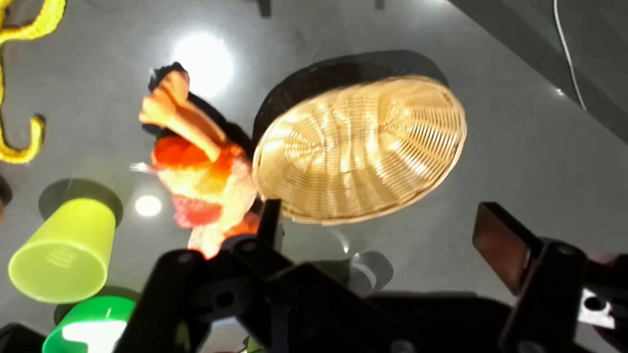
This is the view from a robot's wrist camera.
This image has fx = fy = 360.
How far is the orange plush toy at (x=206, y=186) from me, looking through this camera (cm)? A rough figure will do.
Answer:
32 cm
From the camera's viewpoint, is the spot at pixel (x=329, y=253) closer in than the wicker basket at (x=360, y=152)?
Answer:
No
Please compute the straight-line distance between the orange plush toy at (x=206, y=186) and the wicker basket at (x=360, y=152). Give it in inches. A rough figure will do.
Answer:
7 in
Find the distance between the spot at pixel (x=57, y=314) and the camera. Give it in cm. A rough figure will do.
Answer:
45 cm
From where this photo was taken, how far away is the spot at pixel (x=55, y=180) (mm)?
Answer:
360 mm
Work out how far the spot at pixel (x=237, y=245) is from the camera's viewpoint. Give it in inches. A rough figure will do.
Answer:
5 in
